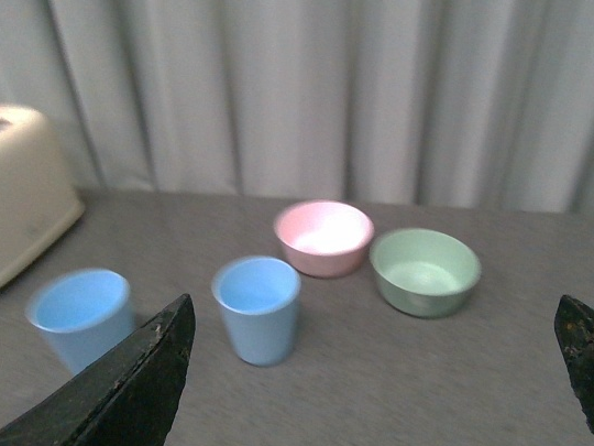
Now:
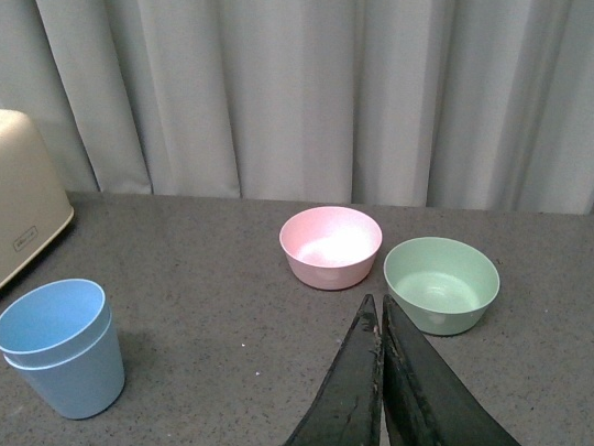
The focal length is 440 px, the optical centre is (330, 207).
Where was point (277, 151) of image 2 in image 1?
[275, 150]
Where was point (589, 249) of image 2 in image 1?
[565, 243]
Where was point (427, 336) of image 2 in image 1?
[412, 318]
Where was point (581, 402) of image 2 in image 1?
[550, 375]
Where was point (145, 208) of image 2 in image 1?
[149, 203]
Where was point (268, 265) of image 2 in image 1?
[266, 255]
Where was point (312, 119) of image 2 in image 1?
[308, 120]
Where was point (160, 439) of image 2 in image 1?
hidden
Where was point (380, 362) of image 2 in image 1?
on the gripper
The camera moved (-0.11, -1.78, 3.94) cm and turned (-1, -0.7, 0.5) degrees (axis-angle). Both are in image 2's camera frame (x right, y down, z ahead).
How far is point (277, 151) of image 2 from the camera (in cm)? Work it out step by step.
In image 1: (275, 150)
Lens distortion: small
Corrected for the turn = (275, 150) rotated by (1, 0.7, -0.5) degrees = (280, 143)
Parallax in y = 143 − 151 = -8 px, too small to triangulate
Depth ≈ 63.4 cm
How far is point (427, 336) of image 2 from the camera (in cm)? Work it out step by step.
In image 1: (412, 318)
Lens distortion: small
Corrected for the turn = (412, 318) rotated by (1, 0.7, -0.5) degrees = (418, 309)
Parallax in y = 309 − 336 = -27 px
Pixels from centre = 309 − 207 = 102 px
Depth = (focal length × move down − pixels from centre × move ahead) ÷ parallax = (440 × (-1.78) − 102 × 3.94) ÷ (-27) = (-783.2 − 401.88) ÷ (-27) = -1185.08 ÷ (-27) = 43.9 cm
